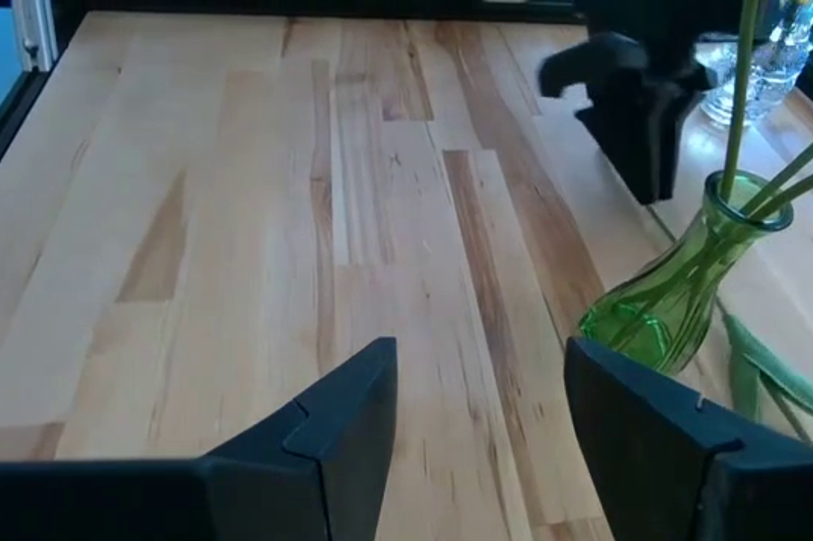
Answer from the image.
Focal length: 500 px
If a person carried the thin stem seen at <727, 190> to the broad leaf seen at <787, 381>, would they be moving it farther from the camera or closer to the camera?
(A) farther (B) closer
A
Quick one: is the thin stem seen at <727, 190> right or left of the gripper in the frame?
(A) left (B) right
B
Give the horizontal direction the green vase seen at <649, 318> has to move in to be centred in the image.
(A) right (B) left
B
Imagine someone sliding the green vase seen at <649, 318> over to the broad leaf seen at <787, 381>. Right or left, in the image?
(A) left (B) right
B
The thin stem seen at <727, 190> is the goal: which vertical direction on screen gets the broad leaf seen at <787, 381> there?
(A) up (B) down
A
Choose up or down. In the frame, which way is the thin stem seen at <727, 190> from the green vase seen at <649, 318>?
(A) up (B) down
A
